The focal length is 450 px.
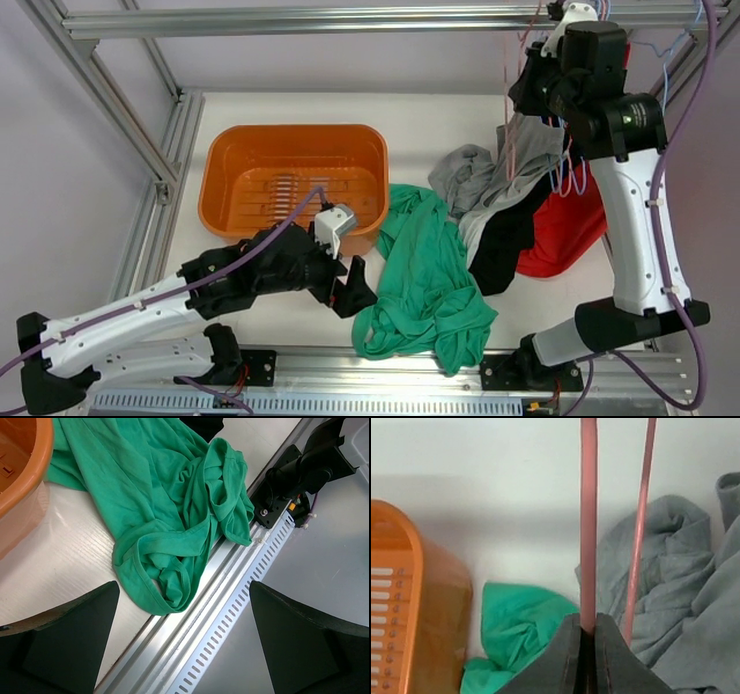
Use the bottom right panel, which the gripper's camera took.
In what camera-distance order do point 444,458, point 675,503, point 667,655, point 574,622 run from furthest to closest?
point 444,458 > point 675,503 > point 667,655 > point 574,622

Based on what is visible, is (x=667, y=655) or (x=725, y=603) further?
(x=667, y=655)

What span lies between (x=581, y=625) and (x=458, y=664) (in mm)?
439

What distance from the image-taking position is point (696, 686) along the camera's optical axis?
33.2 cm

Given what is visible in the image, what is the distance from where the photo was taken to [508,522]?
60.2 centimetres

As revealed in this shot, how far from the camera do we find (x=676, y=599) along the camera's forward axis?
0.461m

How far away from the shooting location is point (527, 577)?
0.578 meters

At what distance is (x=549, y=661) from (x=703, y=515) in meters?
0.460

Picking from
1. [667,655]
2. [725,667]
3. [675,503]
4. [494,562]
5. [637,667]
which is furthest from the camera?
[494,562]

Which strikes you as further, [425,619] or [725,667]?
[425,619]

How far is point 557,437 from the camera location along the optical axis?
0.614 m

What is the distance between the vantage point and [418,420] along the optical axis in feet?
2.216

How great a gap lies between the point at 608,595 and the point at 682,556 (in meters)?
0.098

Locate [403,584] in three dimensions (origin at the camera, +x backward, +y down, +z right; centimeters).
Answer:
(-60.0, 3.8, -19.5)

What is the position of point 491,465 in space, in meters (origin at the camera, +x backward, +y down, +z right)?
(-0.629, -0.122, -0.085)

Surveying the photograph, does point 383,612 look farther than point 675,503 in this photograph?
Yes

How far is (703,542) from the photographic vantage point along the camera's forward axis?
502mm

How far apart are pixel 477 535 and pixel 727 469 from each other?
0.331 m

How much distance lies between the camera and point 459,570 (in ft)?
1.783

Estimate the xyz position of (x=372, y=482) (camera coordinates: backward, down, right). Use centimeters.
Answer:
(-66.9, -10.5, -25.9)

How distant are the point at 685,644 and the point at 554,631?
0.541 ft

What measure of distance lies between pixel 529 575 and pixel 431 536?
0.151m

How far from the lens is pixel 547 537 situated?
58.4 centimetres
